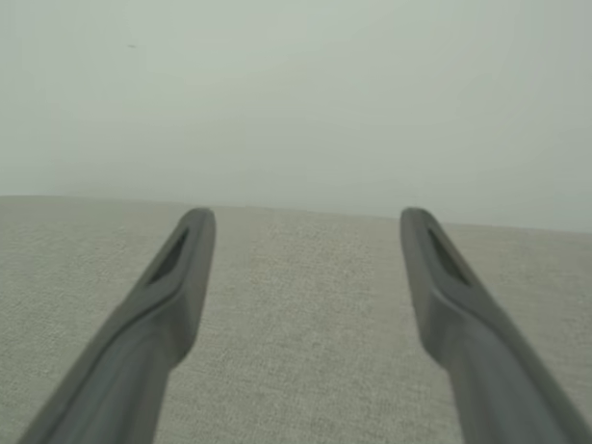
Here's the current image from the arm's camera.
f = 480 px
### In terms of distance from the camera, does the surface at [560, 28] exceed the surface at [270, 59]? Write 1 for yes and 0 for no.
0

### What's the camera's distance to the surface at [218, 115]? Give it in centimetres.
67.8

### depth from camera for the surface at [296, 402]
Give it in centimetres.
26.3

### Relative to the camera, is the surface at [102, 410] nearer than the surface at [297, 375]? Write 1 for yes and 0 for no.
1

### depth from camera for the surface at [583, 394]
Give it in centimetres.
24.6

